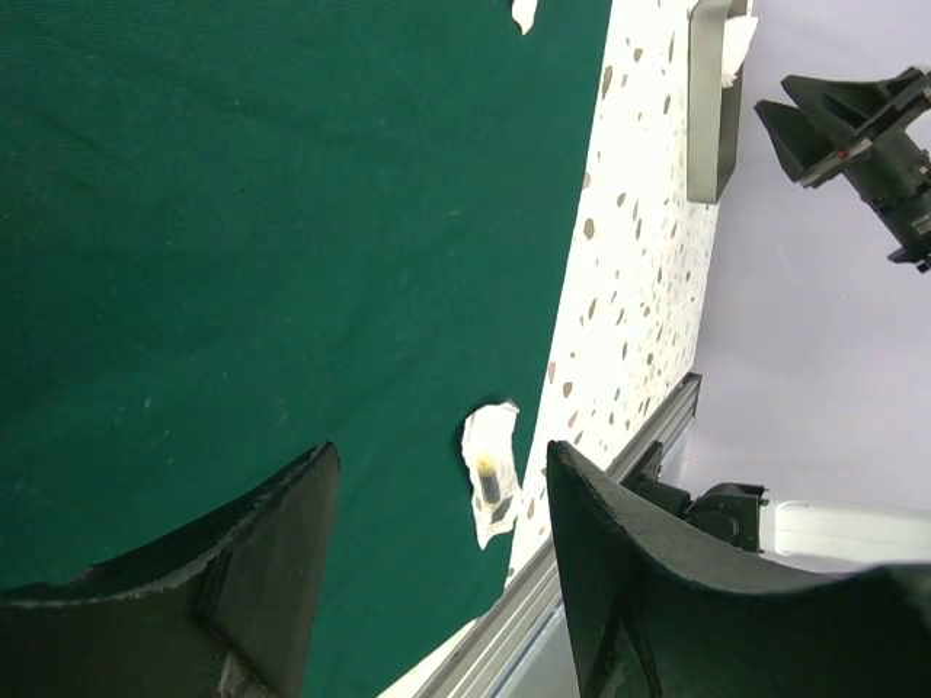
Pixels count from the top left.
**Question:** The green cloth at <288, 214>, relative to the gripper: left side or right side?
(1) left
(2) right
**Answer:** 1

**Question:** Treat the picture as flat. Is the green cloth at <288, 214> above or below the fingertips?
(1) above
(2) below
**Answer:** 1

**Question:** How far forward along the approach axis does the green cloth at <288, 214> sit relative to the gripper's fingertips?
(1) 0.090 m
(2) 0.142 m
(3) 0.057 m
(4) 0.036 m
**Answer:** 1

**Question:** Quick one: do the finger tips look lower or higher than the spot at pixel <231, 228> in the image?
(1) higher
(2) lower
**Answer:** 2

